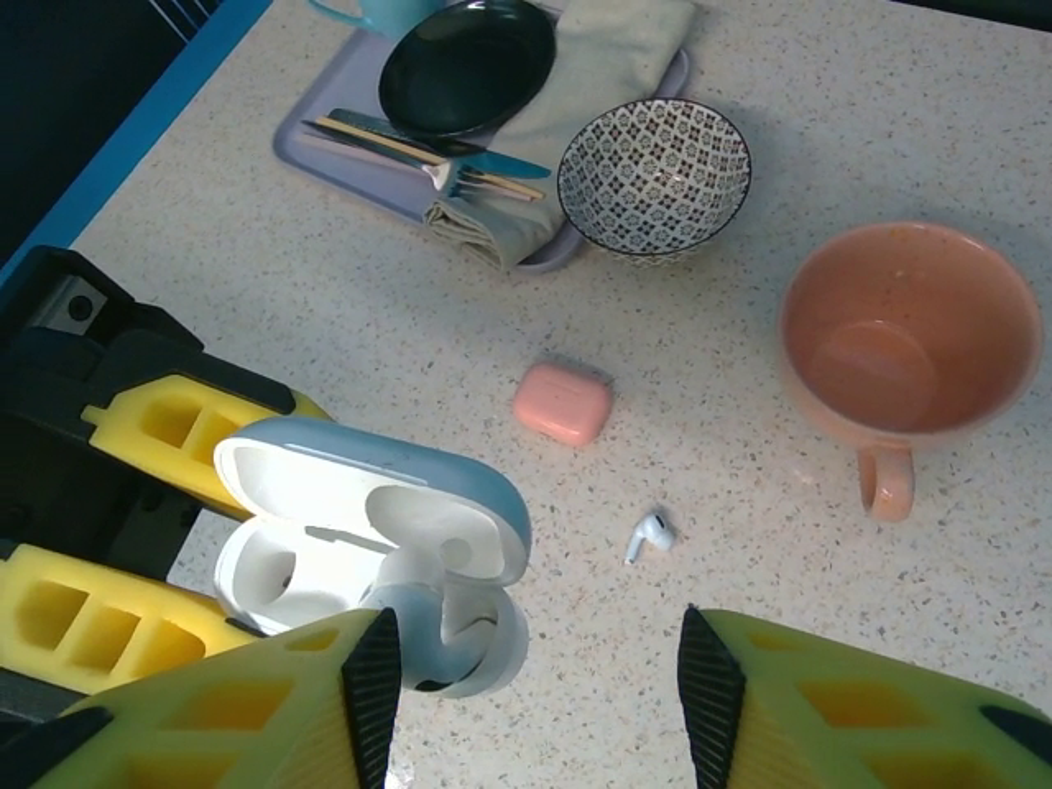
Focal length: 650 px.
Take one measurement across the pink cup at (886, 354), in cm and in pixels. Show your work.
Real span ≈ 12.1 cm
Edges: (820, 428), (987, 245)
Apparent span = sqrt((987 - 820)^2 + (428 - 245)^2) = 248 px
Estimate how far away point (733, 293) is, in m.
0.42
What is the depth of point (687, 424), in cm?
39.7
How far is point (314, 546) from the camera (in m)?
0.12
